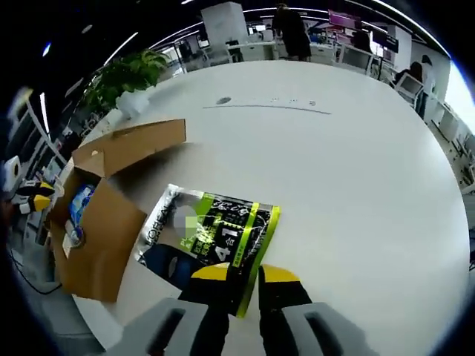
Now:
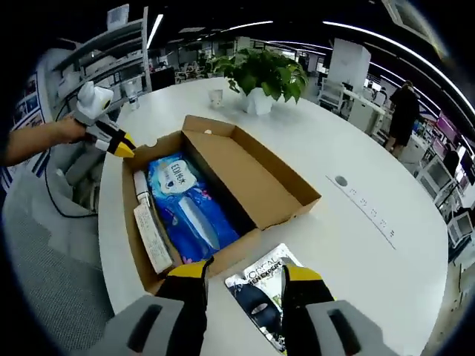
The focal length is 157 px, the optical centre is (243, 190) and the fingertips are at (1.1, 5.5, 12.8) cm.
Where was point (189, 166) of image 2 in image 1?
[92, 188]
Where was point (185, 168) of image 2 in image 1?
[89, 193]
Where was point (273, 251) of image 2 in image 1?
[163, 199]
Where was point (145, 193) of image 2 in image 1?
[73, 232]
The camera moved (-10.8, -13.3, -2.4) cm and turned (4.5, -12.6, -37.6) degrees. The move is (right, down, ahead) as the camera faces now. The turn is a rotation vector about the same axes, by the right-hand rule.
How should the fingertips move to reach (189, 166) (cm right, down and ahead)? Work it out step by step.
Match in image 1: (92, 188)
Lens distortion: too large to triangulate
Depth by eye ≈ 32.1 cm
Right of the camera ≈ -11.7 cm
Down from the camera ≈ -5.2 cm
From the fingertips = (right, down, depth) - fingertips = (-11.7, -5.2, 32.1) - (1.1, 5.5, 12.8) = (-12.8, -10.7, 19.3) cm
Would the fingertips close on that exact spot? no
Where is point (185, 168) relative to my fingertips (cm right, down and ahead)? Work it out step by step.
Match in image 1: (89, 193)
Lens distortion: too large to triangulate
Depth by eye ≈ 31.6 cm
Right of the camera ≈ -12.5 cm
Down from the camera ≈ -4.7 cm
From the fingertips = (right, down, depth) - fingertips = (-12.5, -4.7, 31.6) - (1.1, 5.5, 12.8) = (-13.6, -10.2, 18.8) cm
Would the fingertips close on that exact spot? no
